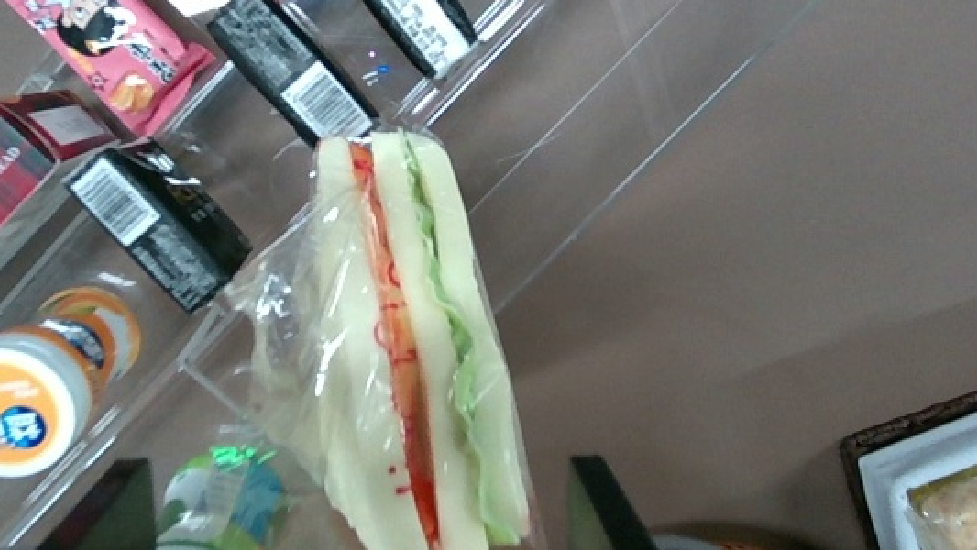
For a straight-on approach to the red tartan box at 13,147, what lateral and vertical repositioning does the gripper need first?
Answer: 16.5 centimetres to the left, 6.5 centimetres up.
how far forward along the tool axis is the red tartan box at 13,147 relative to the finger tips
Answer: 16.1 centimetres.
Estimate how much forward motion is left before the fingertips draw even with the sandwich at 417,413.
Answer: 5.3 centimetres.
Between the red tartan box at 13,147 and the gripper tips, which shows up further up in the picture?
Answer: The red tartan box at 13,147.
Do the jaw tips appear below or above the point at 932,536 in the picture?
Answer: Above.
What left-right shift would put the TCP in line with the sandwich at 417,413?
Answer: 1.1 centimetres to the right.
